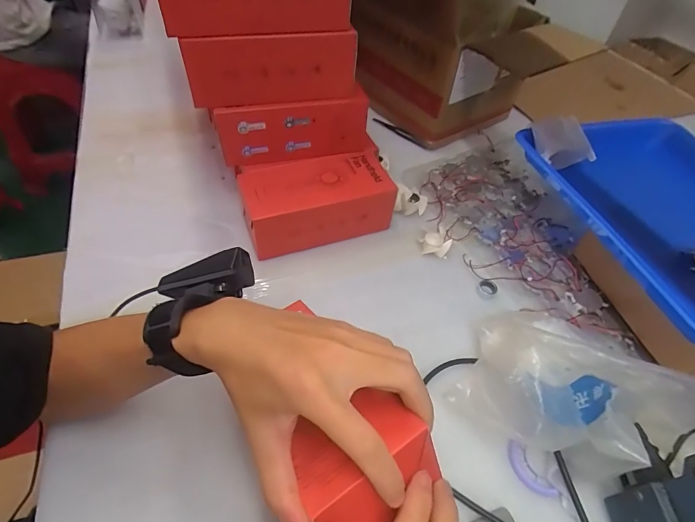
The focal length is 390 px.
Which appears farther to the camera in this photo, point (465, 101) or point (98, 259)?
point (465, 101)

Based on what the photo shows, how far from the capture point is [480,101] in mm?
656

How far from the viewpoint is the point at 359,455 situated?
19.8 centimetres

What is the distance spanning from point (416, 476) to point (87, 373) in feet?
0.804

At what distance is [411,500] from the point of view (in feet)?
0.729

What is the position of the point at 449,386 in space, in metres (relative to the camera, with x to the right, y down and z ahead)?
(0.101, 0.123, 0.388)

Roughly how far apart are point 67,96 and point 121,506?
137.6cm

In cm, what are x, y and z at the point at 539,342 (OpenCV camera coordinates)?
(17.4, 7.4, 35.8)

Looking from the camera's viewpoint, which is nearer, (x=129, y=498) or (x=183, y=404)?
(x=129, y=498)

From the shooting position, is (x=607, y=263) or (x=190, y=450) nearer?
(x=190, y=450)

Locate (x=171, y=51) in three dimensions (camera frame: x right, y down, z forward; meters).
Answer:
(-0.403, -0.477, 0.899)

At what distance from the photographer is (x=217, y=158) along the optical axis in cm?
61.7

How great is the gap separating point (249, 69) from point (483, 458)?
0.449 metres

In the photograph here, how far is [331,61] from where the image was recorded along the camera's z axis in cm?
43.9

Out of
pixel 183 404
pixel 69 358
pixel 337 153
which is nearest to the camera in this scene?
pixel 69 358

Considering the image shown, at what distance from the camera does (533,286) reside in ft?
1.584

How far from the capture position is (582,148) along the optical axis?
1.642 feet

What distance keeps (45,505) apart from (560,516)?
16.70 inches

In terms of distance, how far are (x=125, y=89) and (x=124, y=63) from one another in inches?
2.20

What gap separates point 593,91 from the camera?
822 mm

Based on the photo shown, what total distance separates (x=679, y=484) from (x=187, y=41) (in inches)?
21.34

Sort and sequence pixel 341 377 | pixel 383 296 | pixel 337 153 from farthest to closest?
pixel 337 153, pixel 383 296, pixel 341 377

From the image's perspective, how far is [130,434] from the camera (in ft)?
1.178
